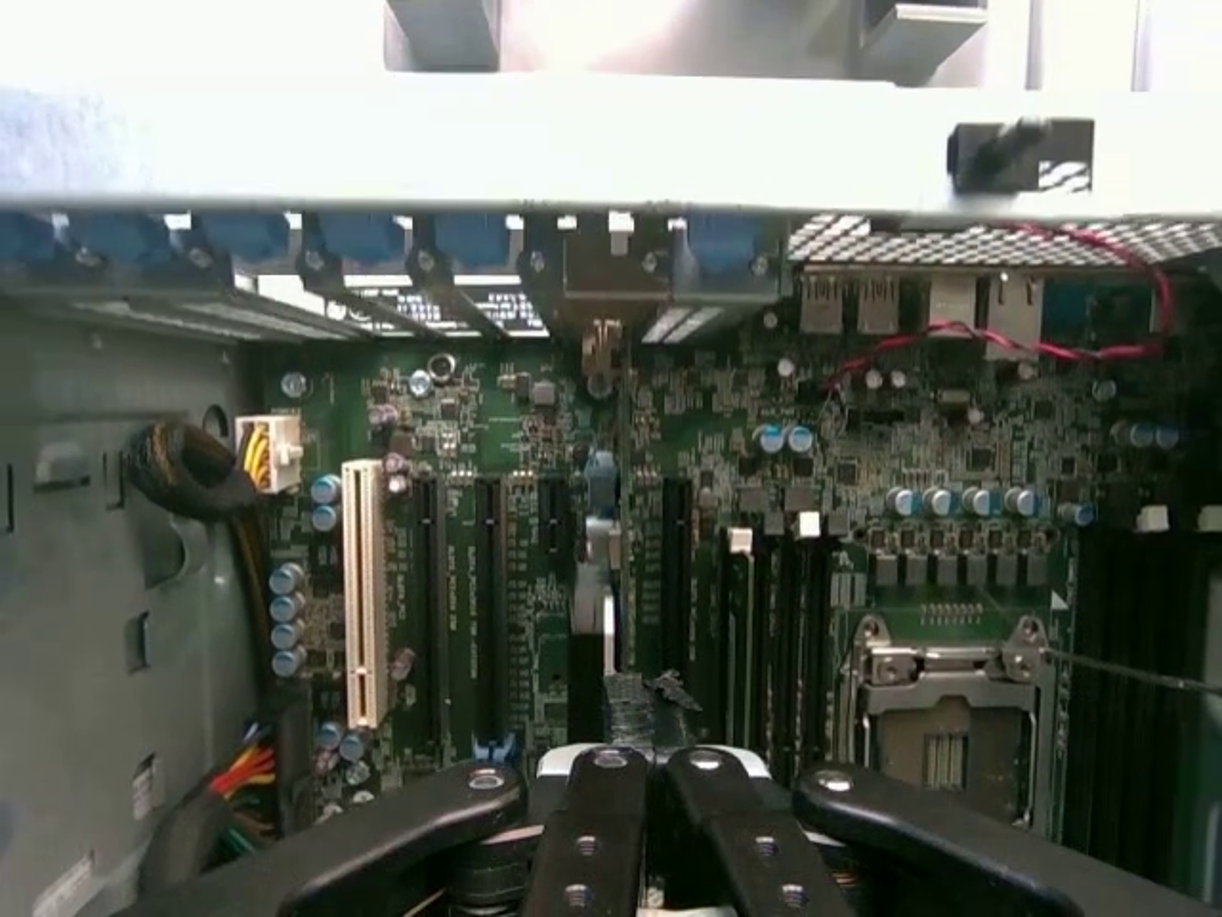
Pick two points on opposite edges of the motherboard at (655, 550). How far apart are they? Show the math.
Actual span ≈ 27.3 cm
Endpoints: (272, 543), (1076, 558)
Apparent span = √((1076 − 272)² + (558 − 543)²) = 804 px
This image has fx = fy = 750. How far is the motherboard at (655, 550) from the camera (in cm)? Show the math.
Depth = focal length × actual span / apparent span = 750 × 27.3 / 804 = 25.5 cm
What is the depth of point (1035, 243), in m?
0.184
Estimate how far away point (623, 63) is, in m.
0.256
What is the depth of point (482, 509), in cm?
24.8
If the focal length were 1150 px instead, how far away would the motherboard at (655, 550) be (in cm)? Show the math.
Depth = focal length × actual span / apparent span = 1150 × 27.3 / 804 = 39.0 cm
